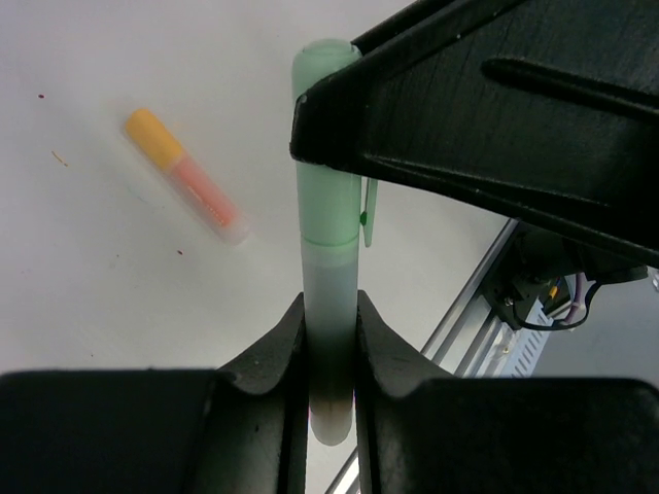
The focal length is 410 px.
A laser rangefinder at the camera fires one pulse that strikes both the pale mint green pen located at <330, 279> and the orange pen located at <186, 178>. Does the reflection off the pale mint green pen located at <330, 279> come back later?
Answer:
no
To make the orange pen located at <186, 178> as far from the camera as the pale mint green pen located at <330, 279>, which way would the orange pen located at <186, 178> need to move, away from the camera or toward the camera?
Answer:
toward the camera
If you crop this photo from the bottom edge upward, is the pale mint green pen located at <330, 279> the last of the two to be cut away, compared with the orange pen located at <186, 178>?
Answer:
no
Which side of the orange pen located at <186, 178> do I nudge, left or right, so it ends up farther from the middle of the image?
Answer:
right
Slicing the image top to bottom at a point between the pale mint green pen located at <330, 279> and the orange pen located at <186, 178>, would the pale mint green pen located at <330, 279> be in the left or right half?
Answer:
right
